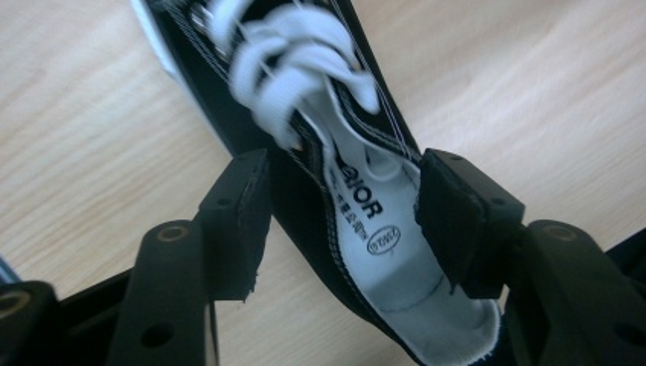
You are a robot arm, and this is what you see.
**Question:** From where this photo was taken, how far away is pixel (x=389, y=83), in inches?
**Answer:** 6.8

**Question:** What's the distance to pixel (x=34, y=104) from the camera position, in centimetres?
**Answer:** 17.6

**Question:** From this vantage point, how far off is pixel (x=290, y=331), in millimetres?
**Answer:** 194

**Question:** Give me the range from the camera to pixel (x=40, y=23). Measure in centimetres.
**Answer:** 16.9

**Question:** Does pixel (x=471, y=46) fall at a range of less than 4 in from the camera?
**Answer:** No

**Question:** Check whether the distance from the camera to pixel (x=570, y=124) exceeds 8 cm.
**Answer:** Yes

